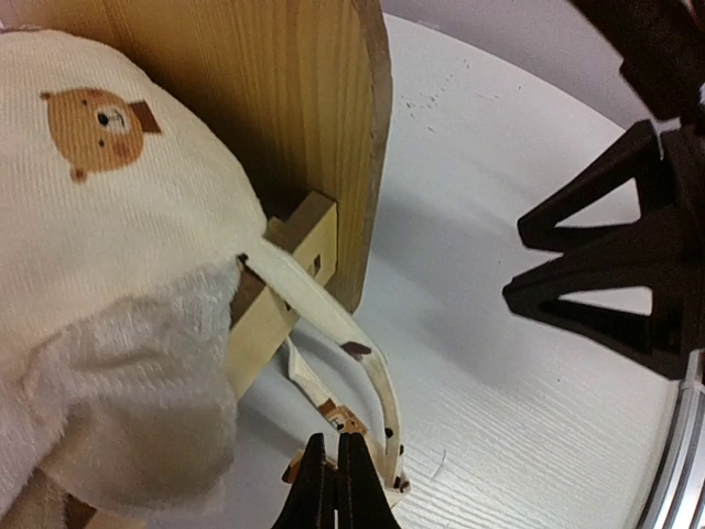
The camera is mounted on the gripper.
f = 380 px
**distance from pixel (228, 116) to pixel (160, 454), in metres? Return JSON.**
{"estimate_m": 0.105}

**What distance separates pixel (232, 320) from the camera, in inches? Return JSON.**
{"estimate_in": 4.0}

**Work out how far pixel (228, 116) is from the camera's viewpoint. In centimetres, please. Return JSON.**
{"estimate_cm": 11.9}

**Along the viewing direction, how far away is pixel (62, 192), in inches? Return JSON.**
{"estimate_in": 2.4}

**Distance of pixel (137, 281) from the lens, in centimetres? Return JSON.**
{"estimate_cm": 7.4}

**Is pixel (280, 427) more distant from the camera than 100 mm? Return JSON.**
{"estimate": true}

